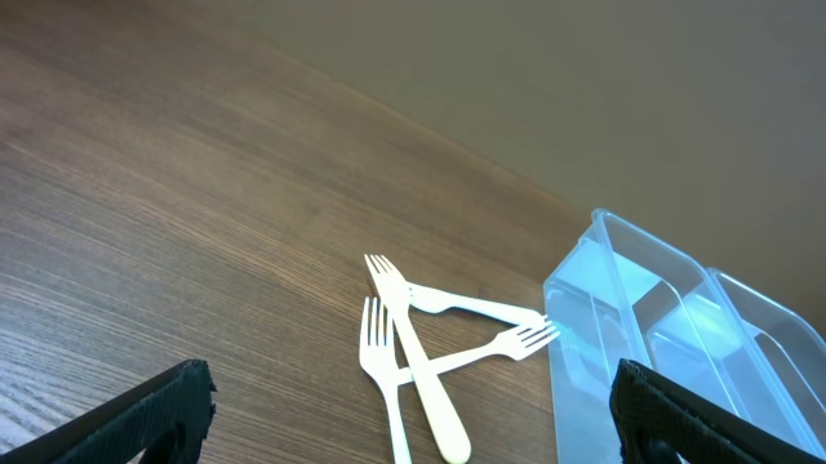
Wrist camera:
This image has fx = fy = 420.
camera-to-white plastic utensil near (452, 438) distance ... 257 millimeters
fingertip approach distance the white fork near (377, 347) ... 155 millimeters
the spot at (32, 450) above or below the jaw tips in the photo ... below
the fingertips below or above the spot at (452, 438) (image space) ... above
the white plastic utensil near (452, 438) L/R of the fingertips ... right
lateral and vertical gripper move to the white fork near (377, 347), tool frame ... 25 millimeters left; 127 millimeters down
